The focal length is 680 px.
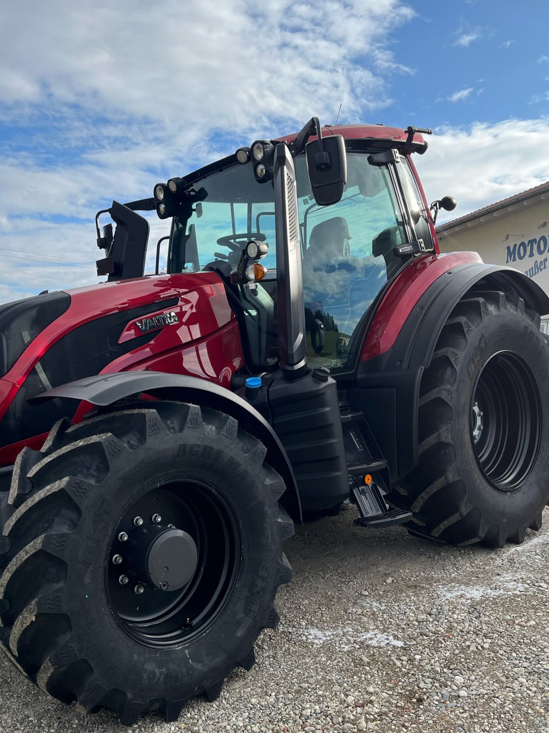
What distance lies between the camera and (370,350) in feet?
12.5

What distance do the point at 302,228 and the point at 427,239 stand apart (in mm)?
1038

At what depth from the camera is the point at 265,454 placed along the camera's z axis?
9.25 feet

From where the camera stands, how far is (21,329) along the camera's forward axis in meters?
2.74

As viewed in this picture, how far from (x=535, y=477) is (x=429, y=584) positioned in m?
1.21

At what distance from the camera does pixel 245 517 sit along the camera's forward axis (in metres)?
2.66

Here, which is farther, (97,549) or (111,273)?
(111,273)

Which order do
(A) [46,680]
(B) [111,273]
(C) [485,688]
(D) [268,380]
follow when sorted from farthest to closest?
(B) [111,273] > (D) [268,380] > (C) [485,688] > (A) [46,680]

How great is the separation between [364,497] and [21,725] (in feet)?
6.50

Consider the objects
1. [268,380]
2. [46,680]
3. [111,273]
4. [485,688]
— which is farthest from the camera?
[111,273]

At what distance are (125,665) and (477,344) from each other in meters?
2.66

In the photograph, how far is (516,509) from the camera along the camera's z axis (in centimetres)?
412

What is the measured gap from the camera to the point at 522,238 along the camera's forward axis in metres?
16.1

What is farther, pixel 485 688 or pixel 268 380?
pixel 268 380

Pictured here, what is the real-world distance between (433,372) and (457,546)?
1.11m

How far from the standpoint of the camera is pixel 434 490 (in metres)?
3.77

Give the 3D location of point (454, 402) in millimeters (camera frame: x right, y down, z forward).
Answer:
(985, 199, 3755)

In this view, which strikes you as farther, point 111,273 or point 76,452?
point 111,273

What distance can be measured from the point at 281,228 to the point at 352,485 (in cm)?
139

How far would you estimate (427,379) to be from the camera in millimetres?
3851

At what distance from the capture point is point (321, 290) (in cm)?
375

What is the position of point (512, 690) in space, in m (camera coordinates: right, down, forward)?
(0.89, 1.21, 2.52)

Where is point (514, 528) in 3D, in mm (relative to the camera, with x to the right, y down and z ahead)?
(1455, 985, 4124)
